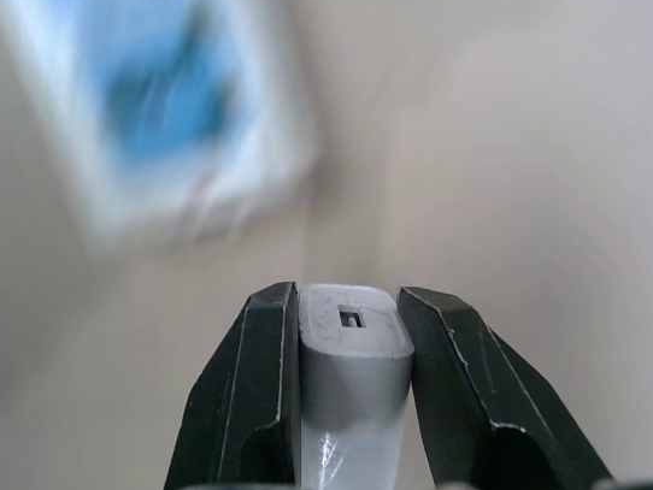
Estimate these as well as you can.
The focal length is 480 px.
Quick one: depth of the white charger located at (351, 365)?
83 mm.

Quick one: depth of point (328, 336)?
88 mm.

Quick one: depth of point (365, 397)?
86 mm.

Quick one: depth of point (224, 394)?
64 mm.

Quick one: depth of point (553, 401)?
67 mm.

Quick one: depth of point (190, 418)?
62 mm.

